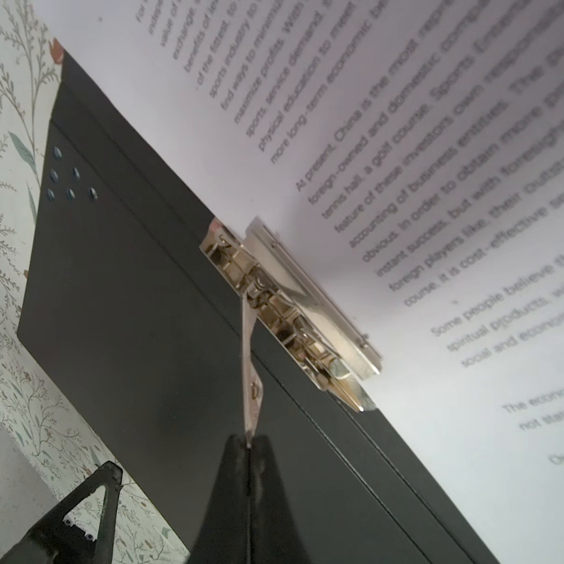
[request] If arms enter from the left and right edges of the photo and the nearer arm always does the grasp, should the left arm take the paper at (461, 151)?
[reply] no
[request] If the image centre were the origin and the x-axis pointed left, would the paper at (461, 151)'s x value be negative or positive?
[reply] negative
